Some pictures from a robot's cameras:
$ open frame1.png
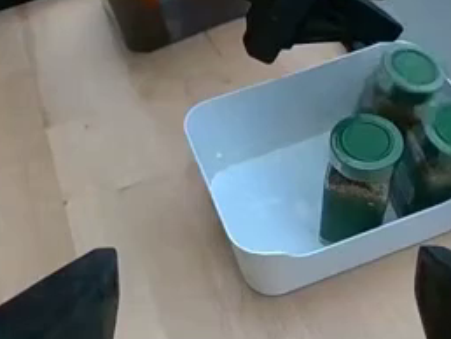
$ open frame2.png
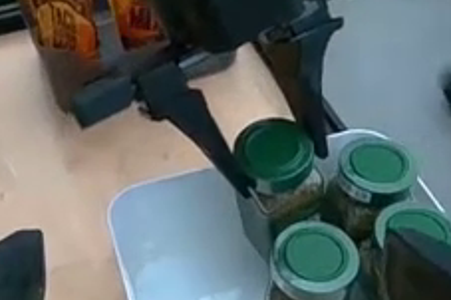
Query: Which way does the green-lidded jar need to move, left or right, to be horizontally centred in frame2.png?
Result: left
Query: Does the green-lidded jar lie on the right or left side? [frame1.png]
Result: right
